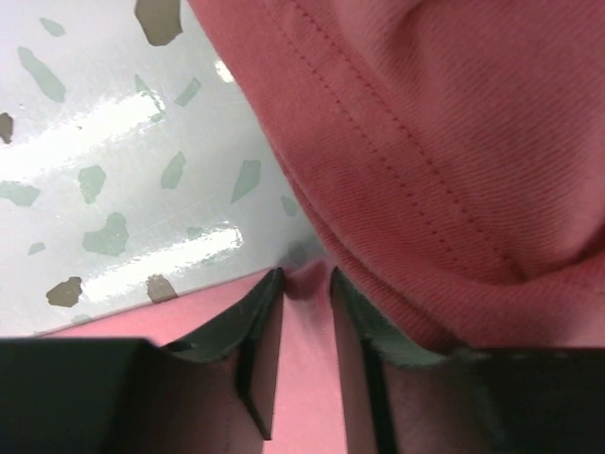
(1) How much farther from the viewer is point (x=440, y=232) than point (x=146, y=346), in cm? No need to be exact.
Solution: Estimated 3 centimeters.
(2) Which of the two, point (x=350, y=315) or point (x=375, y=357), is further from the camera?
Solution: Point (x=350, y=315) is the farther one.
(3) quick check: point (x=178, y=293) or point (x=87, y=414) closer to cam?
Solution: Going with point (x=87, y=414).
